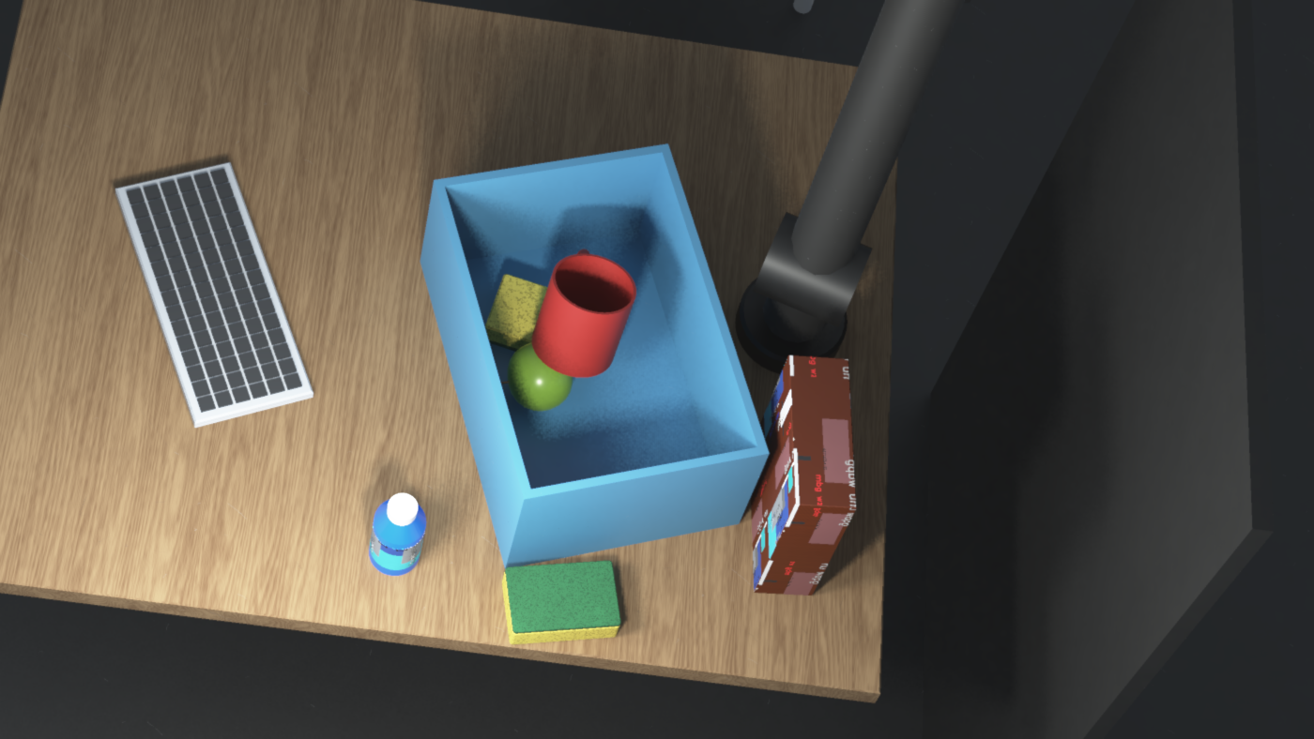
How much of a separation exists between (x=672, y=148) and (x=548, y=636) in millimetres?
638

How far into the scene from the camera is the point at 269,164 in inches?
124.46

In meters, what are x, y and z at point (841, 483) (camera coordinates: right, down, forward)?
(0.184, 0.114, 2.835)

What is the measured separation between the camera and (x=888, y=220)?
325.7 cm

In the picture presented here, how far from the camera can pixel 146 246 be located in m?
3.07

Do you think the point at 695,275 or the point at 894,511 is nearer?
the point at 695,275

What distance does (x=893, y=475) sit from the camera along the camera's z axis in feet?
13.08

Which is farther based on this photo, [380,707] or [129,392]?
[380,707]

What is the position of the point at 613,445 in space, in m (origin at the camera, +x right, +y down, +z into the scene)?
(-0.047, 0.083, 3.059)

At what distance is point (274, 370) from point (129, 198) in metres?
0.26

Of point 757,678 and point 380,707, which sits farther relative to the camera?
point 380,707

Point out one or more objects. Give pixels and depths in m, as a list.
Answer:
- keyboard (213, 294): 3.056 m
- sponge (560, 602): 2.926 m

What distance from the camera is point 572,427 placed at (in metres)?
3.06

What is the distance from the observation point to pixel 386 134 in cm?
320.4

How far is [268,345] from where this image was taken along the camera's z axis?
303.7cm

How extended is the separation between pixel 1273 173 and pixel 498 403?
1.87 metres

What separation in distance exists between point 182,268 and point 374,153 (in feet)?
0.88

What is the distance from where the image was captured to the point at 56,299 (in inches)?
119.66
